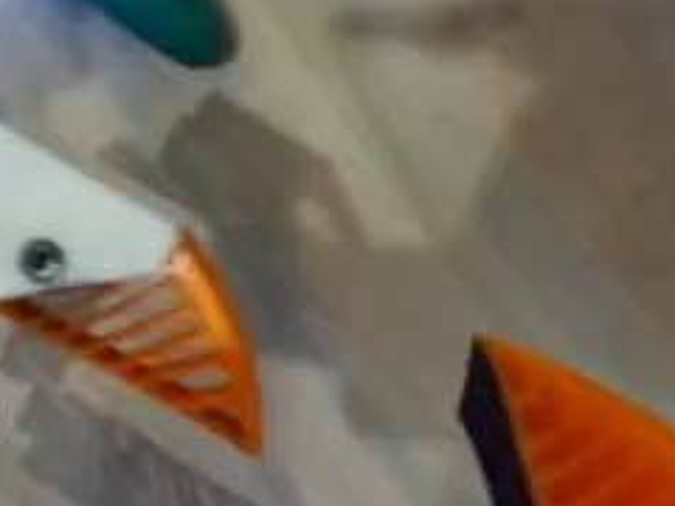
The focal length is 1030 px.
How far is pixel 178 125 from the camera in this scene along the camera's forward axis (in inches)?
15.66

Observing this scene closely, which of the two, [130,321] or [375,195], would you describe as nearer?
[130,321]

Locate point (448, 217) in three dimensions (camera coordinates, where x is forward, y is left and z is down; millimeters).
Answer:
(390, -40, -13)

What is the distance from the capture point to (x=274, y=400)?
1.356ft

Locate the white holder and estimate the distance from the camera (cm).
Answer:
(9, 245), 23.0 cm

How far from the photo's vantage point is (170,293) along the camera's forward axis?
0.24 metres

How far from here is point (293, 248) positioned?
0.40 m

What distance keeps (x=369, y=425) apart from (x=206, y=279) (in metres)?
0.19

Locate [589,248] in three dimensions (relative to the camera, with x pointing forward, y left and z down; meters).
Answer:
(0.385, -0.089, -0.001)

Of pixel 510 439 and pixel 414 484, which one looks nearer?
pixel 510 439

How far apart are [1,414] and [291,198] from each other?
0.16 metres

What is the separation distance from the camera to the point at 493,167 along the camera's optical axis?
38.5 cm

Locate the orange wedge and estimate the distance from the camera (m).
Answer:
[150,341], 0.250 m

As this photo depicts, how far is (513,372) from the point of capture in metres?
0.16

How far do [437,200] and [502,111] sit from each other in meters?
0.04

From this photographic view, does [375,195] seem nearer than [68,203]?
No

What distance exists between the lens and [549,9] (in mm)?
372

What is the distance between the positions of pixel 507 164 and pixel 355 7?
0.08m

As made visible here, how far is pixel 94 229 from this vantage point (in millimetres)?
229
